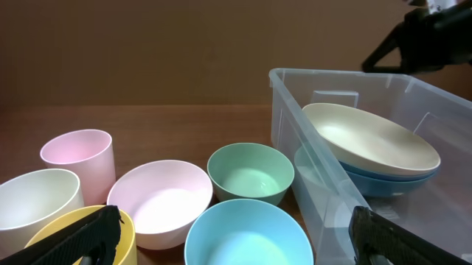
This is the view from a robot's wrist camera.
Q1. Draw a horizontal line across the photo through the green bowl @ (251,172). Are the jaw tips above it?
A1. no

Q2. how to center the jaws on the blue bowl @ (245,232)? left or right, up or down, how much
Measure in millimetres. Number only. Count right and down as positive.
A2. [10, 154]

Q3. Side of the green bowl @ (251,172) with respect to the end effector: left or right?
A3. right

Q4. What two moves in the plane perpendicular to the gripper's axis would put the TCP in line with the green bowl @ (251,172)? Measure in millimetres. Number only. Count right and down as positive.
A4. [24, 153]

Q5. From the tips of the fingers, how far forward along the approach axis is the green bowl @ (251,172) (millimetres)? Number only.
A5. 245

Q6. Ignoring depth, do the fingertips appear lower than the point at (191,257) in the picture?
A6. no

